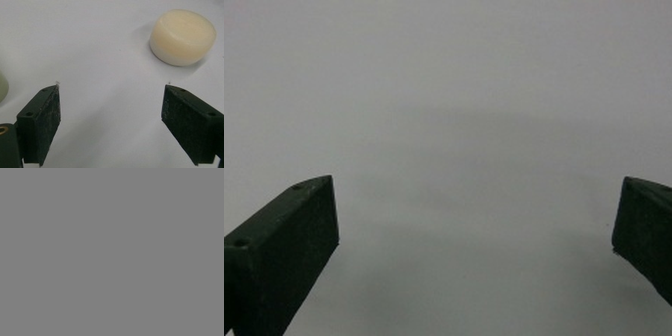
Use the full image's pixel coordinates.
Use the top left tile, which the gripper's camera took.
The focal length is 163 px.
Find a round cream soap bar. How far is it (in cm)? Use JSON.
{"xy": [183, 36], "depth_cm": 16.6}
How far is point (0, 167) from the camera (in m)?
0.049
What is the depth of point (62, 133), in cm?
14.0
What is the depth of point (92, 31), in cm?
21.4
